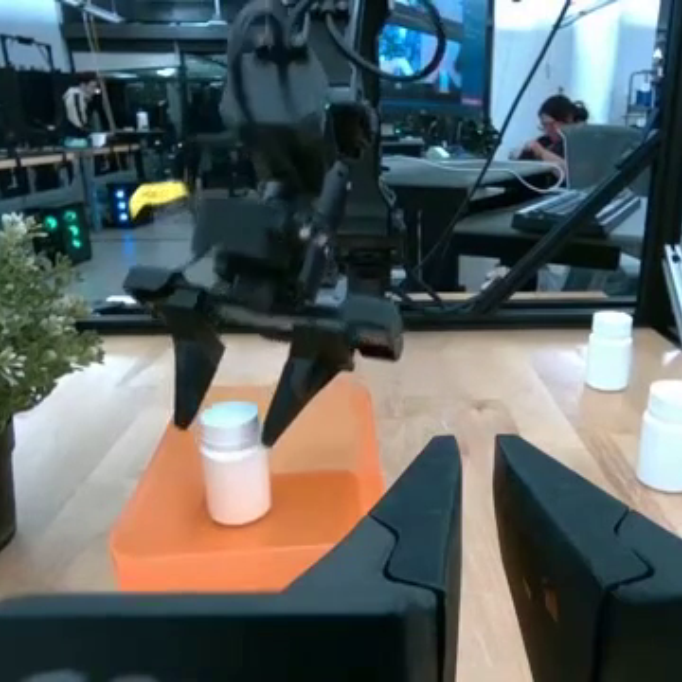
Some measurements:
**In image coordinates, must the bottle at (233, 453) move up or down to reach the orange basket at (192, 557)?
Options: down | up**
down

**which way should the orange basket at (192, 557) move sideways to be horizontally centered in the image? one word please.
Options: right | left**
right

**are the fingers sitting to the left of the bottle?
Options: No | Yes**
No

